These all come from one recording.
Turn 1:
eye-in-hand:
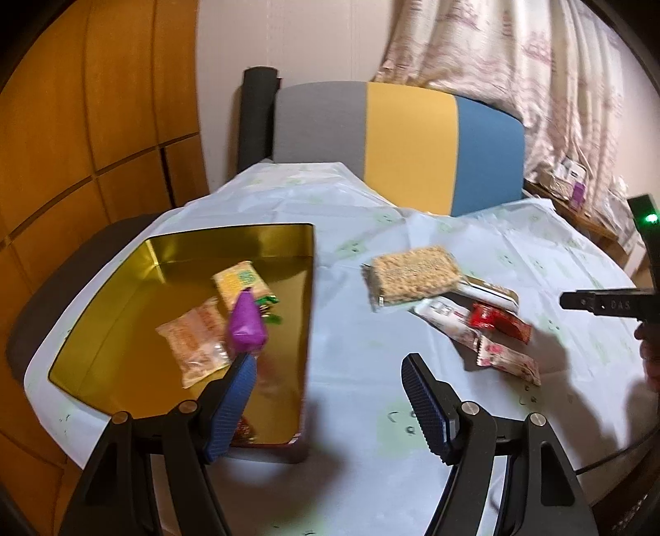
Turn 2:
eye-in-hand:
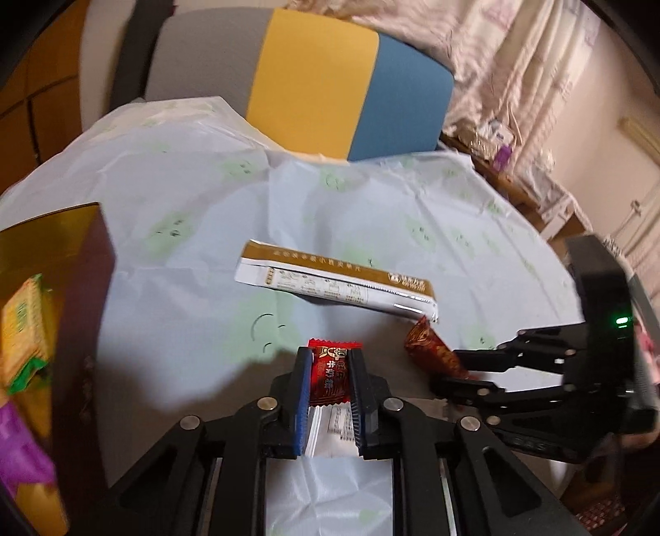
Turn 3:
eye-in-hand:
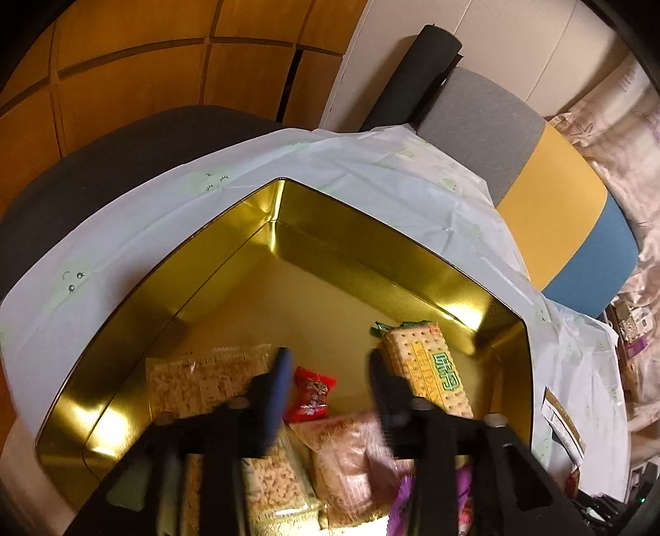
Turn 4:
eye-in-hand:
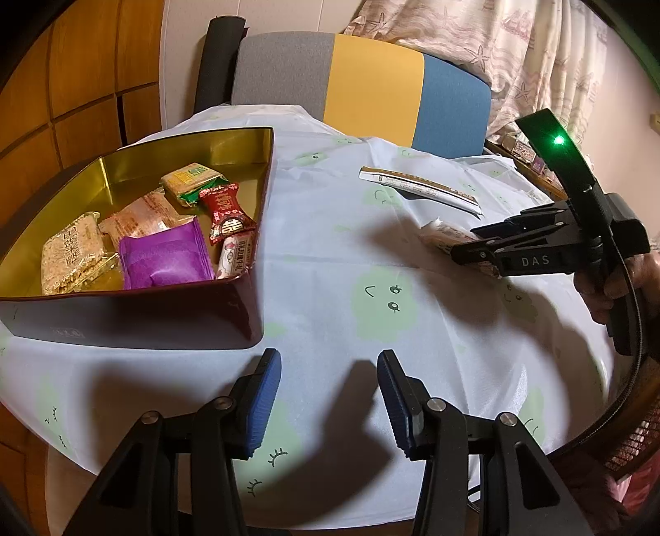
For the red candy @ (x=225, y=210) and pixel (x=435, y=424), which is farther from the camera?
the red candy @ (x=225, y=210)

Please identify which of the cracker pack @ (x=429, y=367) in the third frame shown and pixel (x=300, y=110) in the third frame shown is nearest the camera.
the cracker pack @ (x=429, y=367) in the third frame shown

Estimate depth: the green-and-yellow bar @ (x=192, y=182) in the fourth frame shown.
about 201 mm

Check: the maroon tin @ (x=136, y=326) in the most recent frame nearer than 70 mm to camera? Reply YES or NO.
NO

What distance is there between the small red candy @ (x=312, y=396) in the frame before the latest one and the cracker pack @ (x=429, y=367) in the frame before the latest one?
about 87 mm

